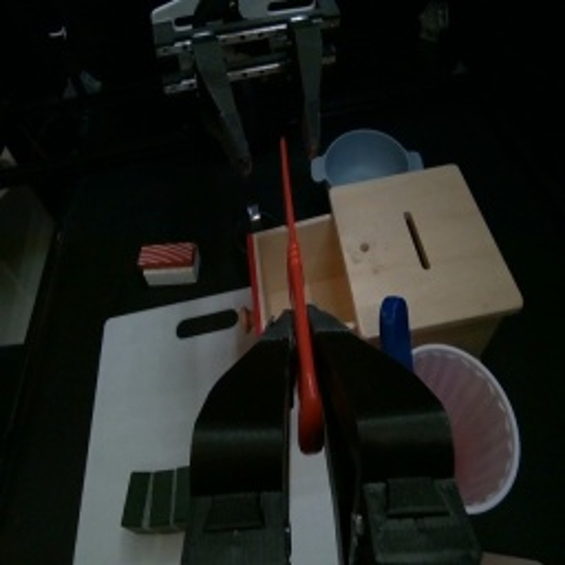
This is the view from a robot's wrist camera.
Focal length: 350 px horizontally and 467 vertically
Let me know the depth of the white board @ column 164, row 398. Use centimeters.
Approximately 39.9 cm.

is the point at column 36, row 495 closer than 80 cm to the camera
Yes

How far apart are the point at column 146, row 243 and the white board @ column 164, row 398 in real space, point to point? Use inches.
Somewhere around 7.7 in.

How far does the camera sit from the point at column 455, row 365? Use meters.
Approximately 0.300 m.

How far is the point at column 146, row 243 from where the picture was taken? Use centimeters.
51.2 cm.

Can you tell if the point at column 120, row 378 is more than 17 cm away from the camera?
Yes

